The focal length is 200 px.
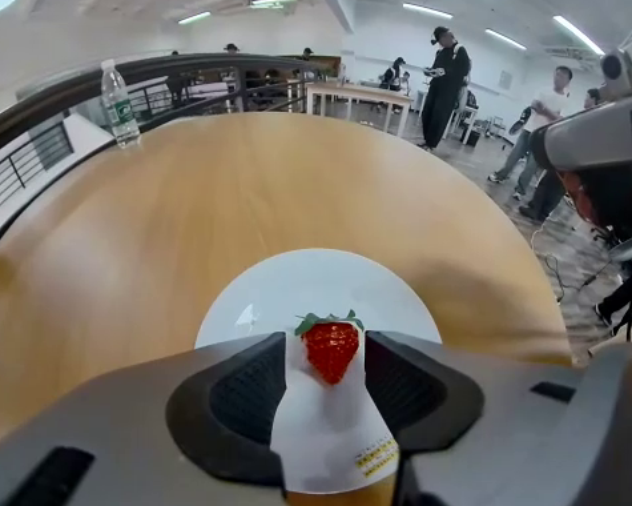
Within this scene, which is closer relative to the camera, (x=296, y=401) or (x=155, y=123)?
(x=296, y=401)

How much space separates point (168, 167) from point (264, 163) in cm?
17.6

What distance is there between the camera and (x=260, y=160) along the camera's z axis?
0.30 m

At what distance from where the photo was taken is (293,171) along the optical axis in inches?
11.01

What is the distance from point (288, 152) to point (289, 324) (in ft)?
0.97

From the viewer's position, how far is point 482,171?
241.6 centimetres

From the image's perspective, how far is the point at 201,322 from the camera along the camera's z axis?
0.432 ft

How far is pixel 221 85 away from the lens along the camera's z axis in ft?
9.86

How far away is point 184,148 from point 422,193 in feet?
1.49

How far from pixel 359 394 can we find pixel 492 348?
11.2 cm

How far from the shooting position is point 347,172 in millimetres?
285

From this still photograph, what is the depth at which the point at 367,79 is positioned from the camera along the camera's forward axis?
431.2cm

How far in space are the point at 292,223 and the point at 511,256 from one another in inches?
10.38

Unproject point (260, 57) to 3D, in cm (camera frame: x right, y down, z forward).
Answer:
(-38.9, -127.3, 95.4)

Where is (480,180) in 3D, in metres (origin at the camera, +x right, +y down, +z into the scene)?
(2.309, -0.977, 2.192)

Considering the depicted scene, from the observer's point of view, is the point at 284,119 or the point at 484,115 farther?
the point at 484,115

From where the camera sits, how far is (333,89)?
1.46 metres

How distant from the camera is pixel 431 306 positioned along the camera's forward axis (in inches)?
5.74

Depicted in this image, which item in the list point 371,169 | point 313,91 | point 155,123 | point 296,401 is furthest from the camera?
point 313,91

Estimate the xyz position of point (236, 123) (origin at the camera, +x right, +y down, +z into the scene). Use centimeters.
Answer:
(-22.1, -34.8, 46.1)

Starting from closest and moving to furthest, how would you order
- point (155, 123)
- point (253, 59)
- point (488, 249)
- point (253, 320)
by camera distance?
1. point (253, 320)
2. point (488, 249)
3. point (155, 123)
4. point (253, 59)

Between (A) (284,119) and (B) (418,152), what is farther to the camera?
(A) (284,119)

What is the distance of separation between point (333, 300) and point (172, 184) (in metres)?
0.28
